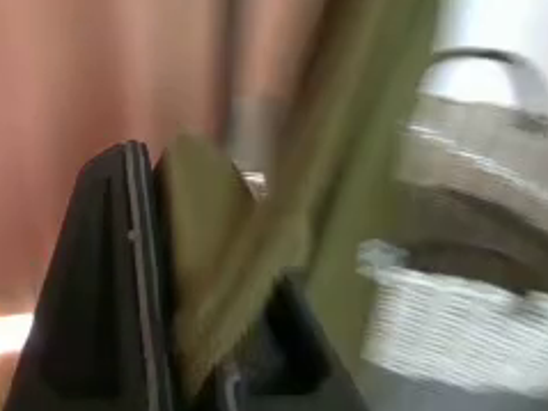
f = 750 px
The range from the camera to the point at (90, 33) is 0.921 metres.
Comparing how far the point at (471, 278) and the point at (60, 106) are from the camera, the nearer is the point at (471, 278).
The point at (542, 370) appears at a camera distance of 0.795 metres.
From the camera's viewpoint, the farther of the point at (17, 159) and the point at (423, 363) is the point at (17, 159).
